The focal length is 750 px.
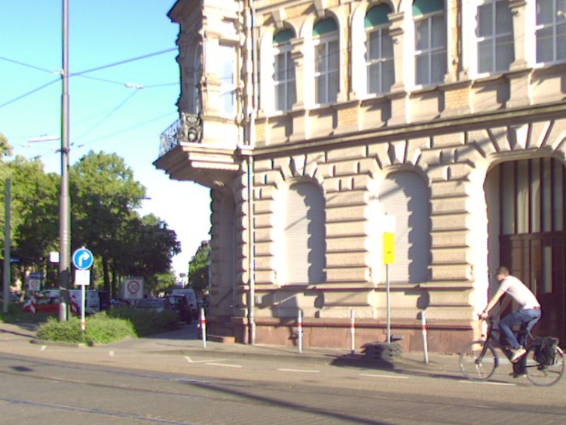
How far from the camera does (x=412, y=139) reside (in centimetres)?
1708

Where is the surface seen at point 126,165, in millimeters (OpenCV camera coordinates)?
(-16424, -4741, 81045)

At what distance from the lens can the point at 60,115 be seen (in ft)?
80.4

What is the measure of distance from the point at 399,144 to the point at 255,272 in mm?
5104

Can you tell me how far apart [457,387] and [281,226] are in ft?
32.6

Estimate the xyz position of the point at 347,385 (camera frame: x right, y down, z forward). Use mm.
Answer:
(908, 2322, 10223)

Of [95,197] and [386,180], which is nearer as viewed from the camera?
[386,180]

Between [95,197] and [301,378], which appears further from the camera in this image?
[95,197]

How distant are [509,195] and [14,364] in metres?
11.1

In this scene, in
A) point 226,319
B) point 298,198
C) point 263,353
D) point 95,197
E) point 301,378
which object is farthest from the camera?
point 95,197

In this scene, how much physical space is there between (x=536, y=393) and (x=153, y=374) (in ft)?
19.3

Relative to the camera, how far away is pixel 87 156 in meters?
79.1

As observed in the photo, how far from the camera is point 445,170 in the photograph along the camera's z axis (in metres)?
16.6

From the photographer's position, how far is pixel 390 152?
17422 mm

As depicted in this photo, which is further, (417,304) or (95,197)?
(95,197)

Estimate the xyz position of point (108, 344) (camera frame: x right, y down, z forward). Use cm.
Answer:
(-451, 334, 1945)

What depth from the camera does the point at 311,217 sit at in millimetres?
18962

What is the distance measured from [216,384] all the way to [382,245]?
801 cm

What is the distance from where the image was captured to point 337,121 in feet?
60.7

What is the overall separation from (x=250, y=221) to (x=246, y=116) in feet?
8.99

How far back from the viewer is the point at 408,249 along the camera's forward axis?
1724cm

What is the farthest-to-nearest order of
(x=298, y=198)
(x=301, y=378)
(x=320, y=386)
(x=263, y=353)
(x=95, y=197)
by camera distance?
(x=95, y=197) > (x=298, y=198) > (x=263, y=353) > (x=301, y=378) > (x=320, y=386)

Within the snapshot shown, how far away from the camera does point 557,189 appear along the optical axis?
1620 centimetres
